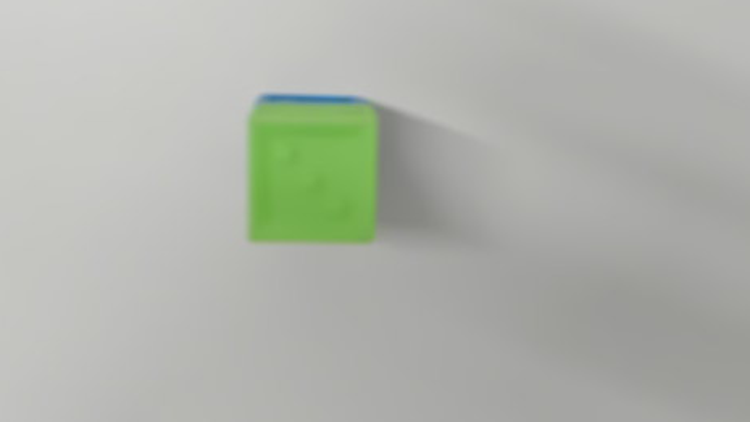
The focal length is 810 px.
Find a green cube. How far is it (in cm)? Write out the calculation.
Pixel: (312, 142)
Edge pixels: (250, 168), (376, 168)
Size in the image = 376 - 250 = 126 px
Actual size ≈ 5.2 cm
Depth = focal length · actual size / size in the image = 810 · 5.2 / 126 = 33.4 cm
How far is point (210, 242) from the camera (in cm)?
45.2
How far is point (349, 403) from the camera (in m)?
0.479
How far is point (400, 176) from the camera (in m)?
0.442
